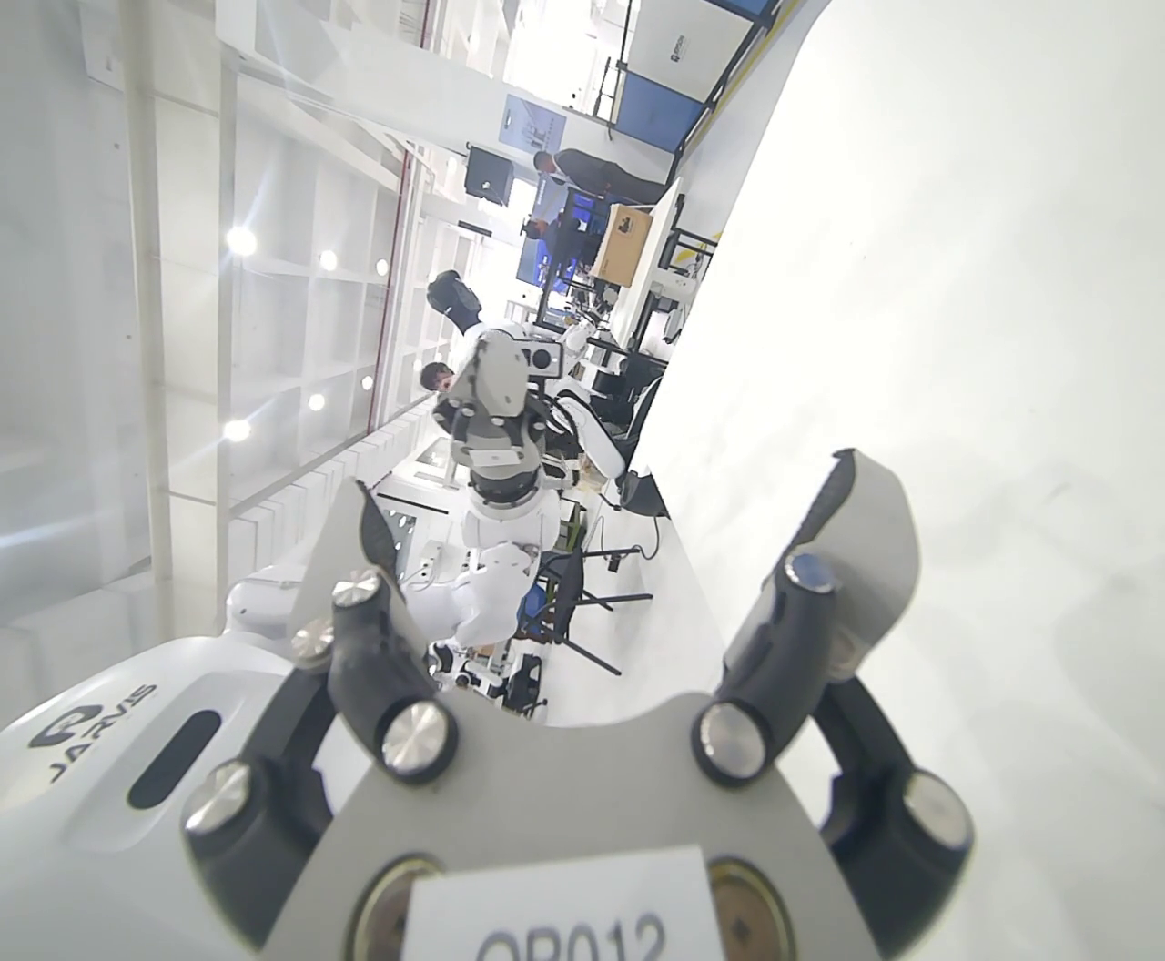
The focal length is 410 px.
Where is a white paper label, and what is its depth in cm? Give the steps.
Pixel: (555, 911)
Edge pixels: (409, 903), (713, 903)
Apparent size = 713 - 409 = 304 px
True size ≈ 3.3 cm
Distance from the camera = focal length · true size / apparent size = 410 · 3.3 / 304 = 4.5 cm
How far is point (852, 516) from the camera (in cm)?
8.4
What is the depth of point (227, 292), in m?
3.260
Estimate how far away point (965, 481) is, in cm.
16.7
